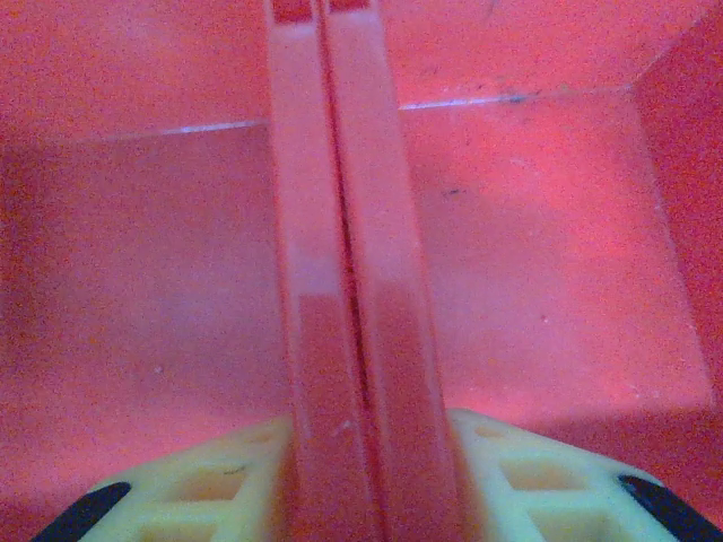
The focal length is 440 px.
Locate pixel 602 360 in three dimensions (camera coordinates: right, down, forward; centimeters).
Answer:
(7.3, 2.7, 13.4)

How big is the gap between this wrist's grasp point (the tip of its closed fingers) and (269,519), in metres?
0.034

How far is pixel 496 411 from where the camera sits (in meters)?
0.129

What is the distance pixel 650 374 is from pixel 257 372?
0.387ft

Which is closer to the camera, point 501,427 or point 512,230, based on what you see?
point 501,427

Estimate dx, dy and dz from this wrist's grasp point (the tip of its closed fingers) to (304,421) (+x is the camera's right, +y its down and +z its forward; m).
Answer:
(-0.011, -0.012, -0.030)

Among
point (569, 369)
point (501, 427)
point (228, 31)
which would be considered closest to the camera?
point (501, 427)

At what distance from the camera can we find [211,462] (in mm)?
71

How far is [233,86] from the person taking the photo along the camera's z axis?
132 millimetres

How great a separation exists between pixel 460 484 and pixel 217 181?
0.373 ft

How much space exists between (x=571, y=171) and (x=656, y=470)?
0.095 meters

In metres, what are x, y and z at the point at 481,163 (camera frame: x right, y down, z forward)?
(0.038, -0.036, 0.144)

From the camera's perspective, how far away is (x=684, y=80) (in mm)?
133

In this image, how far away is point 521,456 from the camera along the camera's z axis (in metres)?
0.071

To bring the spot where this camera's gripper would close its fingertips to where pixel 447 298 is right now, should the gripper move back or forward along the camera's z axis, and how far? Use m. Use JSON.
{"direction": "forward", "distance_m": 0.041}

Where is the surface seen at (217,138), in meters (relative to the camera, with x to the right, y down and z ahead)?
(-0.049, -0.044, 0.145)

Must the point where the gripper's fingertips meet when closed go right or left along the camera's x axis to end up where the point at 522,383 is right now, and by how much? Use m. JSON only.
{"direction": "right", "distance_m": 0.045}

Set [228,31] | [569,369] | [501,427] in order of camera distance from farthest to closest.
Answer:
[569,369] > [228,31] > [501,427]

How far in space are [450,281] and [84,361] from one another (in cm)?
11.1

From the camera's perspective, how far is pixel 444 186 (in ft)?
0.464

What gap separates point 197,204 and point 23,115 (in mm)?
58

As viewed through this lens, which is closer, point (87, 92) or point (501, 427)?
point (501, 427)

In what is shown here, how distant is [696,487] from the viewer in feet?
0.405

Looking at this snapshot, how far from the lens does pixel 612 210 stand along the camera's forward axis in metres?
0.144

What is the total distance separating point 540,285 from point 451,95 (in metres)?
0.069

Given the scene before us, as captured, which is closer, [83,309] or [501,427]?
[501,427]

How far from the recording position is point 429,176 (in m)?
0.141
